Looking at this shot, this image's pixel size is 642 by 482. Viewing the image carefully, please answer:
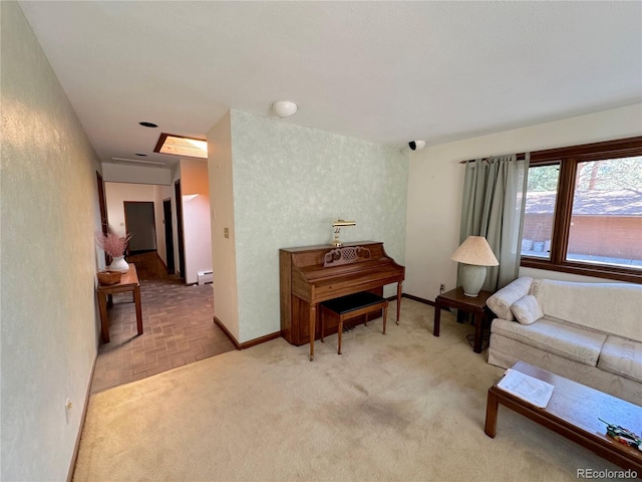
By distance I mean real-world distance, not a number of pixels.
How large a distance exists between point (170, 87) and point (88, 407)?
8.05 ft

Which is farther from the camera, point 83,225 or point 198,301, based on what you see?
point 198,301

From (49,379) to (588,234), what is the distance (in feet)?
14.3

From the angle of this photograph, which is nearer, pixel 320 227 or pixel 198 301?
pixel 320 227

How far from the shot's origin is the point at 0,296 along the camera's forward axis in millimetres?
915

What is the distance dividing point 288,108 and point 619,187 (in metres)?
3.19

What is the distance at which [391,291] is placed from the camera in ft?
13.8

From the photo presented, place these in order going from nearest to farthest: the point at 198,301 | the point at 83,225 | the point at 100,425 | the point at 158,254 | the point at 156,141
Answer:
the point at 100,425, the point at 83,225, the point at 156,141, the point at 198,301, the point at 158,254

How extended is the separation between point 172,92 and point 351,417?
2.80 m

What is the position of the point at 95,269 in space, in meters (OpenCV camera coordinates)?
(-2.65, 0.34, 3.14)

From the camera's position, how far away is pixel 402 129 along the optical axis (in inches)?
121

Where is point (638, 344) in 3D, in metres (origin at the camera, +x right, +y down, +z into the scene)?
(2.53, 0.83, 2.12)

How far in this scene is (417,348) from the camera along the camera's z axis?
279 centimetres

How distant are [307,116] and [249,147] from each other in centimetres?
65

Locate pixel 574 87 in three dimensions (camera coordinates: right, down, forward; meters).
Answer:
(1.92, -1.16, 2.03)

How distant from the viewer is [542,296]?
2.68m

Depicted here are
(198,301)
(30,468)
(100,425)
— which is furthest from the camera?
(198,301)

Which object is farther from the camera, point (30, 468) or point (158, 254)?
point (158, 254)

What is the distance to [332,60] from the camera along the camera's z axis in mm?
1662

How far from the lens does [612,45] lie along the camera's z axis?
1.52 metres

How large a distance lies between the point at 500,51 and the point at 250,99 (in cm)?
178

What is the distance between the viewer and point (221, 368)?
96.8 inches

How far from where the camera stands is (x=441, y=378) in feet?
7.63
